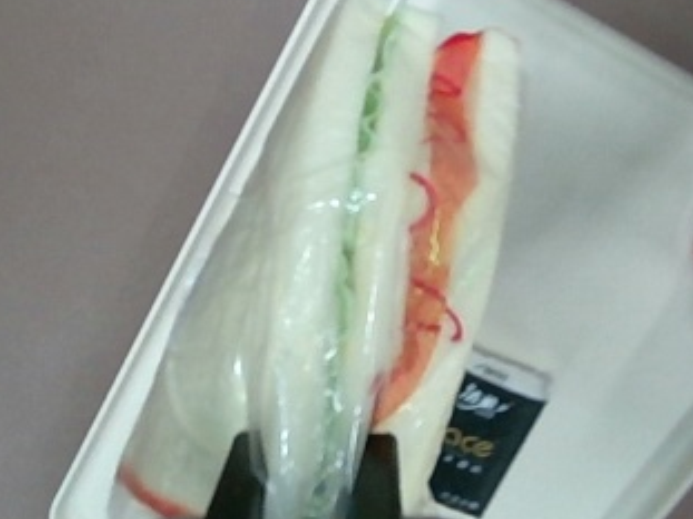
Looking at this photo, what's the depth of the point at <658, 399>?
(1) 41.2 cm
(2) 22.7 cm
1
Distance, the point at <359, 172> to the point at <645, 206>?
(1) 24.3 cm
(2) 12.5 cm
1
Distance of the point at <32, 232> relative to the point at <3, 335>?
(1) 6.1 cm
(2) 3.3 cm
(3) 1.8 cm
1
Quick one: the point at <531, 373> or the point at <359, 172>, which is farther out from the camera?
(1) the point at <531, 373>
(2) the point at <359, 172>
1
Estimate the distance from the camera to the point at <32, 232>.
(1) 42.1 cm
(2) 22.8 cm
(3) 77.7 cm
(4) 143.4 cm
1
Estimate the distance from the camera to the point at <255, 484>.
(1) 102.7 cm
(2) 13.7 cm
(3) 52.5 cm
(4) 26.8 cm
2
